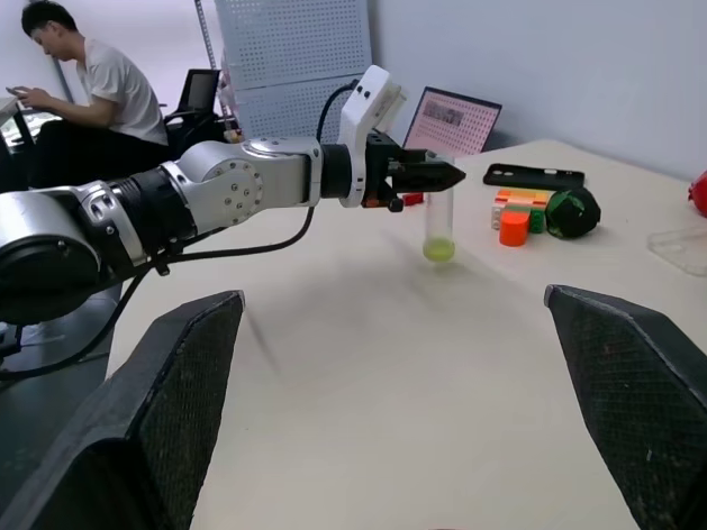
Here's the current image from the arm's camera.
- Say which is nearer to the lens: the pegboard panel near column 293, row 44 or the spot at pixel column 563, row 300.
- the spot at pixel column 563, row 300
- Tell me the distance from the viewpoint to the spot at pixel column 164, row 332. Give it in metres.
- 0.076 m
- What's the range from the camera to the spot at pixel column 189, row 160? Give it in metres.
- 0.335 m
